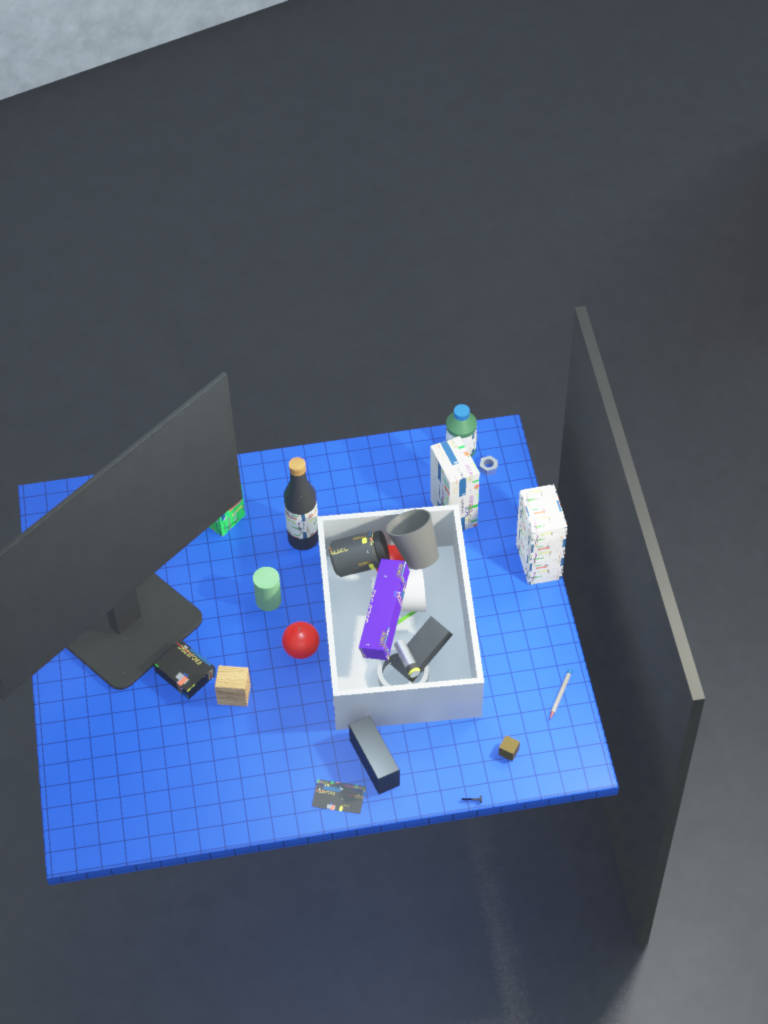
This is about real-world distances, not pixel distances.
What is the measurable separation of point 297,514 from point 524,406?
1309mm

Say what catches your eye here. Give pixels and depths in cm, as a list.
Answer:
- monitor [119,550]: 336.7 cm
- bottle [462,427]: 371.6 cm

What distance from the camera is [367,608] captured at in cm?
359.0

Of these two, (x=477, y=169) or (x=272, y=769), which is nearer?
(x=272, y=769)

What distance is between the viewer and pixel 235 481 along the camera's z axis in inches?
139.40

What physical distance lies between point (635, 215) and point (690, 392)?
60.7 cm

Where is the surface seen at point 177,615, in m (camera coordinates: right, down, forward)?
(-0.379, 0.190, 3.580)

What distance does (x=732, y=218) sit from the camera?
16.780 ft

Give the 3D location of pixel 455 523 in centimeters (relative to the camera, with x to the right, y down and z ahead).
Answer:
(13.1, 2.1, 356.3)

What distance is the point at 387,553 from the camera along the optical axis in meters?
3.555

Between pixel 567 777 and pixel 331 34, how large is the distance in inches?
113.28

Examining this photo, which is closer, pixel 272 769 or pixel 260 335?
pixel 272 769

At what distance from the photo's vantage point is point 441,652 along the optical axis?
3532 mm

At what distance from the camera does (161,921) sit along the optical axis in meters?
3.987

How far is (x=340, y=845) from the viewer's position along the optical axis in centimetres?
408.0

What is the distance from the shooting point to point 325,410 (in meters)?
4.760

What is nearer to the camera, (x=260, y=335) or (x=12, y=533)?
(x=12, y=533)

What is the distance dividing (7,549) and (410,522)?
0.789 m
